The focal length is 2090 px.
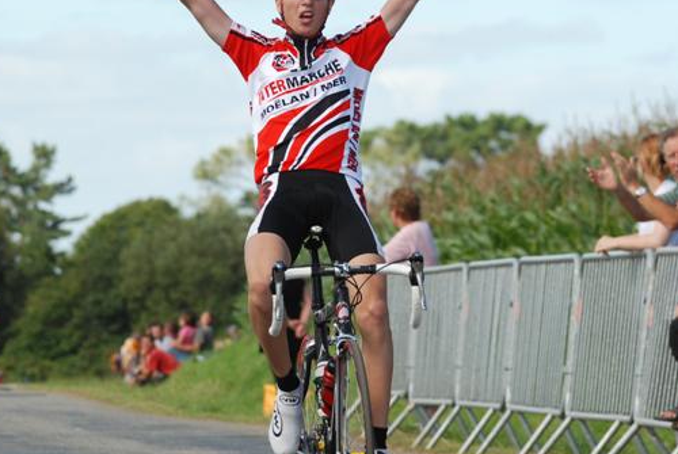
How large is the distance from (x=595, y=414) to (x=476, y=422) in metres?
3.17

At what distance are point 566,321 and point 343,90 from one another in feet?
21.7

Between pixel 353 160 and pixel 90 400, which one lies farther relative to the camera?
pixel 90 400

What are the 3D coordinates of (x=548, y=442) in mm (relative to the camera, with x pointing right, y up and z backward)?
(1540, -1584, -15369)

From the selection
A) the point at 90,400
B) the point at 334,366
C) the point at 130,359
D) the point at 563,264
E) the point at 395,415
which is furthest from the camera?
the point at 130,359

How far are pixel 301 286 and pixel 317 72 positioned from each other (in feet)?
3.24

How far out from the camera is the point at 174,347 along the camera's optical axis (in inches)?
1653

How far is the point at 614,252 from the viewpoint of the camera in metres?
14.6

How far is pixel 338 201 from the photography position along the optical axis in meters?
8.96

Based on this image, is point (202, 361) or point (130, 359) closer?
point (202, 361)

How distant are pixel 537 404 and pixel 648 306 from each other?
84.9 inches

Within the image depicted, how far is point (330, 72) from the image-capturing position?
927 centimetres

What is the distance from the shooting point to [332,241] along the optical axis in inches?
350

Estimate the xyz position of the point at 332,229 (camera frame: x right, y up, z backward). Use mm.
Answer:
(-26, -12, -8925)

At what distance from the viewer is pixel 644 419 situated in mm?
13844

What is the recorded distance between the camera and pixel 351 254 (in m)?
8.78

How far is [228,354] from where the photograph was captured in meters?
33.4

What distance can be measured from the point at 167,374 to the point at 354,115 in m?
30.1

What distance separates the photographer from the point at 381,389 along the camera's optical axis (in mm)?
8556

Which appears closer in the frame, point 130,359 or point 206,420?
point 206,420

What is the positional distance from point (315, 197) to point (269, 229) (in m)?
0.25

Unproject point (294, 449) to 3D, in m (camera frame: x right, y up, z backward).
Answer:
(-0.19, -0.97, -9.17)

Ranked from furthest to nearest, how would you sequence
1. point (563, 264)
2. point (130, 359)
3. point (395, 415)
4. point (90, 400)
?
1. point (130, 359)
2. point (90, 400)
3. point (395, 415)
4. point (563, 264)
